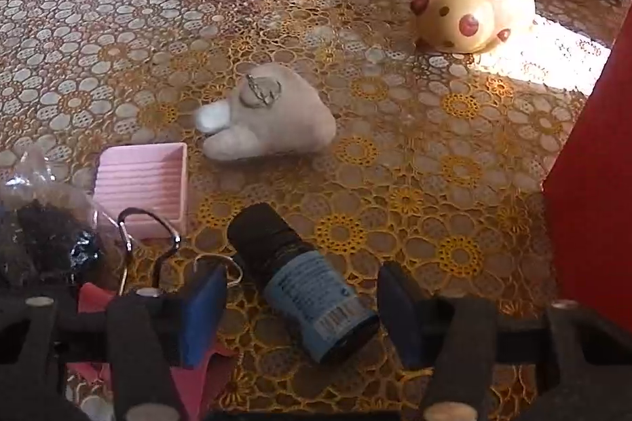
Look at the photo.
Getting the pink tray at pixel (146,175) to the white plush means moving it which way on screen, right or left? Right.
Is the white plush narrow enough to fit between fingers with a 100 mm opening? Yes.
